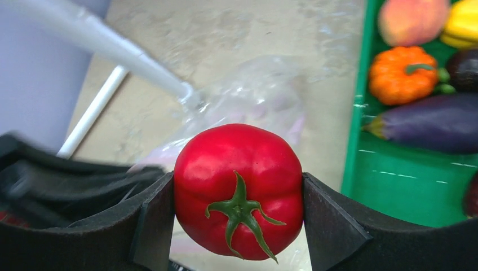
### Please work out how wide the red tomato at column 238, row 169 is. Measure in millimeters. Answer in JSON.
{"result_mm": 69}

### Depth to the white pipe at column 108, row 88, please. Measure in millimeters. Answer in JSON.
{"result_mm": 524}

